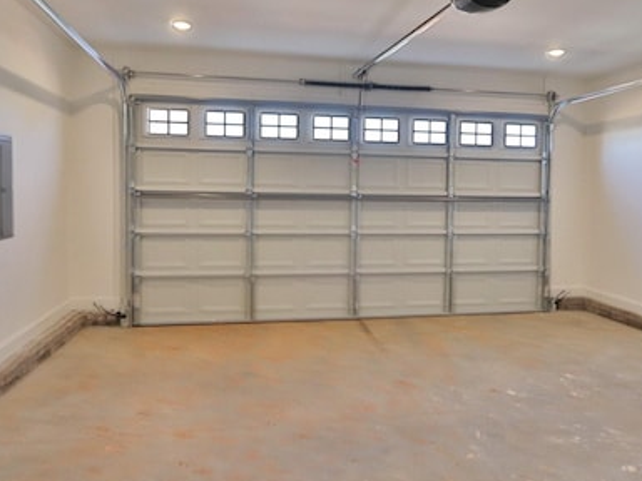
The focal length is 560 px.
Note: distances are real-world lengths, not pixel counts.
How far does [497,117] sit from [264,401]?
164 inches

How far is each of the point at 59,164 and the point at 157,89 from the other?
3.78 feet

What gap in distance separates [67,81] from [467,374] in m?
4.47

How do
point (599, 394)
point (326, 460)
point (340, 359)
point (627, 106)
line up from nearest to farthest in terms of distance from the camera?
point (326, 460), point (599, 394), point (340, 359), point (627, 106)

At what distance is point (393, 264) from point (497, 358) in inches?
72.1

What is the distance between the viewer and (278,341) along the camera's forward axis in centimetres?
521

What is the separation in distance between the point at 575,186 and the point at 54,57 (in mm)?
5589

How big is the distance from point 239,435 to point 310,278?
2912mm

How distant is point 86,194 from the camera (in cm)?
568

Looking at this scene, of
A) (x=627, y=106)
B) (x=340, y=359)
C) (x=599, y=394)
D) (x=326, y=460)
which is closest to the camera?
(x=326, y=460)

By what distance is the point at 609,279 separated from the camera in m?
6.07

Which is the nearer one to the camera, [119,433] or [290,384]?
[119,433]

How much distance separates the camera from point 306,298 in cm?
607

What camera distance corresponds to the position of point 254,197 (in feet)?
19.2

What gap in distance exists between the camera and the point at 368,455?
2.97 m

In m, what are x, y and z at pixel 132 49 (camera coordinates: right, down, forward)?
(-1.81, -1.86, 5.57)

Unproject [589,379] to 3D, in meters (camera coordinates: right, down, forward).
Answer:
(1.97, 1.02, 4.04)

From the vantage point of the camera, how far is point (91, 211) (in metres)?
5.71

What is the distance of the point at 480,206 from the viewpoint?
624 centimetres

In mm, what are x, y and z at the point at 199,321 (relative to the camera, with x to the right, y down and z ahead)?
(-1205, 810, 5907)

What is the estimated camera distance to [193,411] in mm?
3590

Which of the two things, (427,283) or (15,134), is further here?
(427,283)

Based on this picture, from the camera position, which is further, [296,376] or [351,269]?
[351,269]
